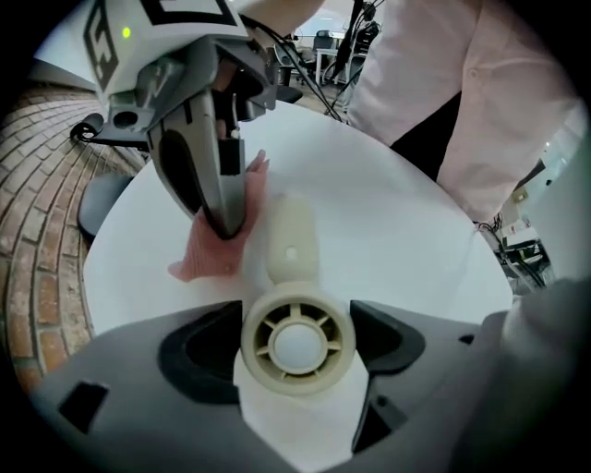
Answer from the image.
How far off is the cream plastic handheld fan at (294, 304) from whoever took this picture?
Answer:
3.1 inches.
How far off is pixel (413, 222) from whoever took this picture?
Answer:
5.2 inches.
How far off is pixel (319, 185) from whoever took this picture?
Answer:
5.8 inches.
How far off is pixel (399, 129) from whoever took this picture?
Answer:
5.8 inches.
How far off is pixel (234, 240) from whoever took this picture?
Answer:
4.5 inches.
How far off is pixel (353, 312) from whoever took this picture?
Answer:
3.4 inches.
